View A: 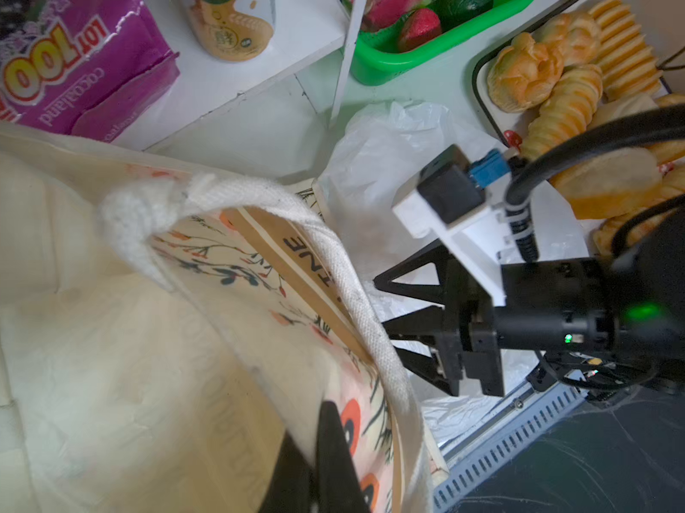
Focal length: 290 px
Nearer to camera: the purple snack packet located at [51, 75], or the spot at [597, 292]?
the purple snack packet located at [51, 75]
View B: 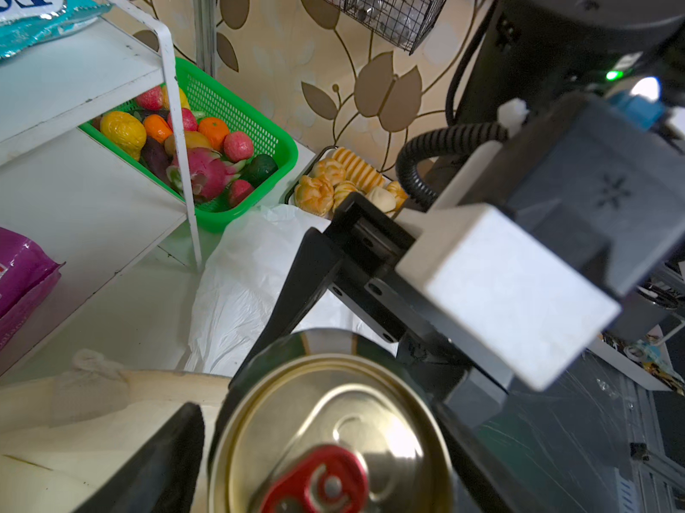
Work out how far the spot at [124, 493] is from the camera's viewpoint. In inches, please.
2.2 inches
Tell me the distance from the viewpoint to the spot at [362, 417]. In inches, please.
2.9 inches
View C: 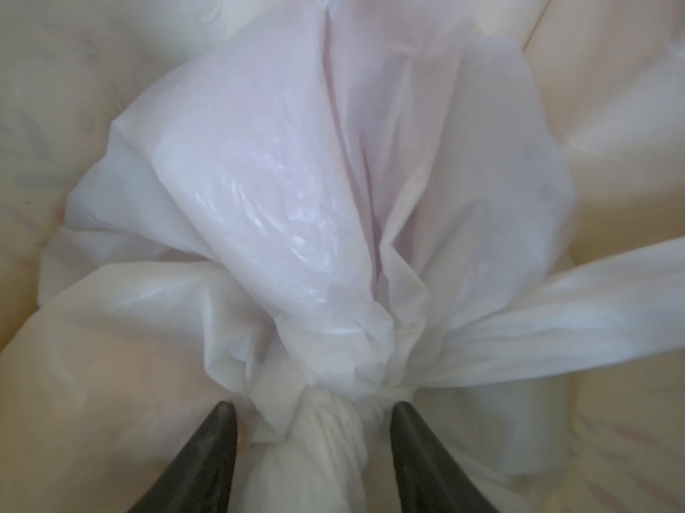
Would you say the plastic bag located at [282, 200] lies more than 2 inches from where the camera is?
yes
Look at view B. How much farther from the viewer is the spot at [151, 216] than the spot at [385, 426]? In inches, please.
9.9 inches
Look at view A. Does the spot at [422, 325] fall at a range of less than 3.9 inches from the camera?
no
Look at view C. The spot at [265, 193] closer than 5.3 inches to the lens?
yes
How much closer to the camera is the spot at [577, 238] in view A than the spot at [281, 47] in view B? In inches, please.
10.4 inches
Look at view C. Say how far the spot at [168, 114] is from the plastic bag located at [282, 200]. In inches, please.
1.4 inches
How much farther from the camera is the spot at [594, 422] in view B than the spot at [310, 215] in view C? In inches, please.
21.9 inches
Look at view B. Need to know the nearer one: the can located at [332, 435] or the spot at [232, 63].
the can located at [332, 435]
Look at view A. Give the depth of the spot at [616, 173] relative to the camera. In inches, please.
15.8 inches
